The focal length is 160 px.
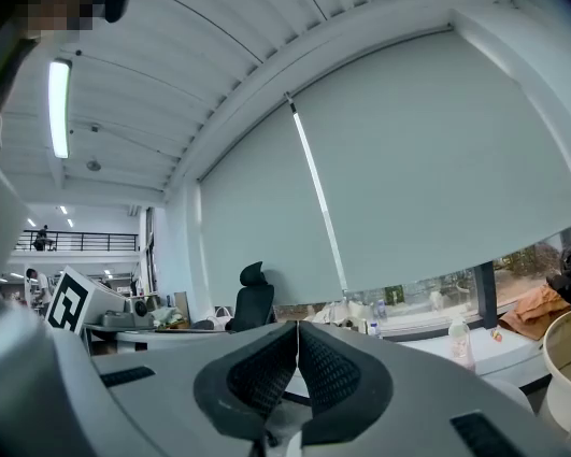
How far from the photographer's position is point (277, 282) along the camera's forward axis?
4.063 ft

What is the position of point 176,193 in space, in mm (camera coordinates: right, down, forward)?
(-1768, -598, 2392)

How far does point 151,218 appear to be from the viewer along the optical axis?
5.222 m

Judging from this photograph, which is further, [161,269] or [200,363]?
[161,269]

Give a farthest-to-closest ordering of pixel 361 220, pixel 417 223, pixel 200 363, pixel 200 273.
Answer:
pixel 200 273
pixel 361 220
pixel 417 223
pixel 200 363

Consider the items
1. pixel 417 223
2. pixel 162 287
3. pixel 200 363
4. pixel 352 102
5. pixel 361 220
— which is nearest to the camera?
pixel 200 363

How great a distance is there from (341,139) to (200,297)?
2.222m

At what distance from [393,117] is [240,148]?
4.977ft

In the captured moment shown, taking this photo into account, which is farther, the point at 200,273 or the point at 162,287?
the point at 162,287

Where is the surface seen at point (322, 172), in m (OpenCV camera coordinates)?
(0.255, -0.399, 1.107)

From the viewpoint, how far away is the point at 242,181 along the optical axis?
1637 millimetres

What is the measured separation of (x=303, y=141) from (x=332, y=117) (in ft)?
0.954

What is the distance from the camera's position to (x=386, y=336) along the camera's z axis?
791 millimetres

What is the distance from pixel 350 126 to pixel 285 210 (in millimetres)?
781

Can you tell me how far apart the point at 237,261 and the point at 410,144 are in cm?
168.8

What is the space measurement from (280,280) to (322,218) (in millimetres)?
575

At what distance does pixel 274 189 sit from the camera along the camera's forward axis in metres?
1.353

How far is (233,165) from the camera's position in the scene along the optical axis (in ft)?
5.846

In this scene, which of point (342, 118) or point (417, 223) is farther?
point (342, 118)

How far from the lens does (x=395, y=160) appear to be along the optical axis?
32.11 inches

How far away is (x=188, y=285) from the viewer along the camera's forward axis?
1.880m

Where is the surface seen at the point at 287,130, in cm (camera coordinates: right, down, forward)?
(1.0, -87.3, 134.2)

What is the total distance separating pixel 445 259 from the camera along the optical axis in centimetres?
60.3
